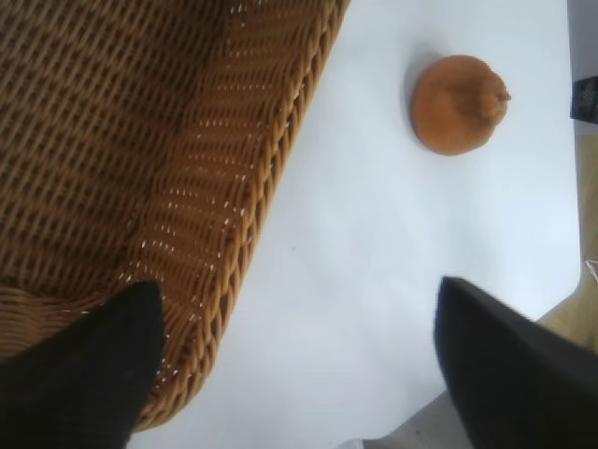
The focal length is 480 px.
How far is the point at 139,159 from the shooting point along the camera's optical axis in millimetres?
288

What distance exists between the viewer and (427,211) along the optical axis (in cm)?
46.4

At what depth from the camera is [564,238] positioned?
0.623 meters

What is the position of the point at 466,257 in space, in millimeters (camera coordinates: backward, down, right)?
(-507, 48, 169)

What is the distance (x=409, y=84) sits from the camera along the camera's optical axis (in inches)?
17.12

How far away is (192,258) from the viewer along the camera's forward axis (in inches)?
10.05

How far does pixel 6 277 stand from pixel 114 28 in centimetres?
14.7

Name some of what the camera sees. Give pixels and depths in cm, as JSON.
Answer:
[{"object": "orange", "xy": [457, 103], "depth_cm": 41.9}]

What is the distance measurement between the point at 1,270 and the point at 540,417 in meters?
0.261

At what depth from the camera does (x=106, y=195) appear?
11.03 inches

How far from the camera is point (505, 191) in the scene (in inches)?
21.10

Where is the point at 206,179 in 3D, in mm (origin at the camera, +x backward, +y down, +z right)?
(-272, -19, -56)

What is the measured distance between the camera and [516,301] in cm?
56.9

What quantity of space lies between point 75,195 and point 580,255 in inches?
24.81

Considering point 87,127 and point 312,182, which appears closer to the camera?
point 87,127

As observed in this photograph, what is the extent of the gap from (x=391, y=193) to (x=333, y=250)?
0.081 m

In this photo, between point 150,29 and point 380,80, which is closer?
point 150,29

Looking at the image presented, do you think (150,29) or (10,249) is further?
(150,29)
